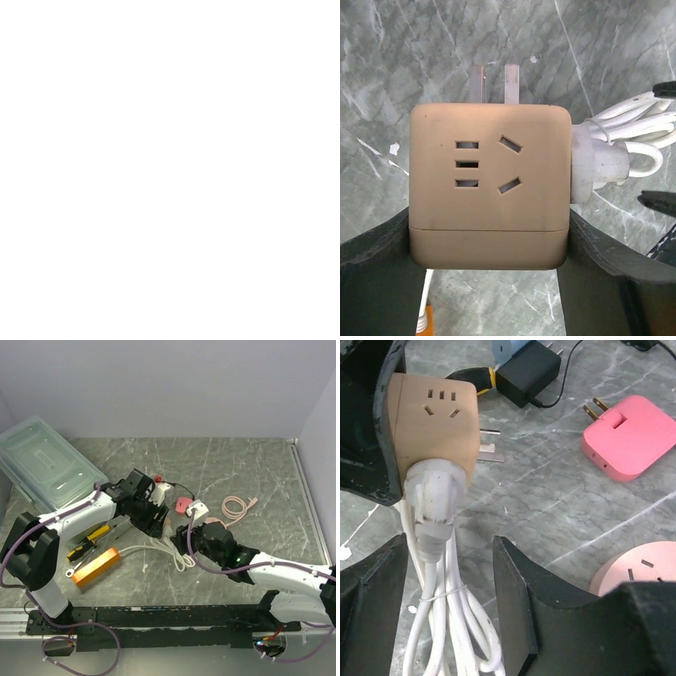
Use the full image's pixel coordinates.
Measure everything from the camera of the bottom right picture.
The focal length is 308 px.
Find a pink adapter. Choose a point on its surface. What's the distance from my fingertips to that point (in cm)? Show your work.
Where the fingertips would meet: at (451, 543), depth: about 14.9 cm
Pink adapter: at (630, 435), depth: about 24.5 cm
Forward = object depth - fingertip depth = 24.5 - 14.9 = 9.6 cm
Right of the fingertips: about 14.0 cm
Down from the fingertips: about -7.4 cm
Straight-line distance = sqrt(forward^2 + right^2 + down^2) = sqrt(9.6^2 + 14.0^2 + (-7.4)^2) = 18.5 cm
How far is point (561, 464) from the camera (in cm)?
26.3
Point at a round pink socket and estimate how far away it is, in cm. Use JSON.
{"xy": [674, 565], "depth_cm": 19.9}
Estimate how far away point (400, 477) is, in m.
0.165
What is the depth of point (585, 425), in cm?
27.1
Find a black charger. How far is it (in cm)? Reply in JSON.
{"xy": [529, 368], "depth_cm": 26.7}
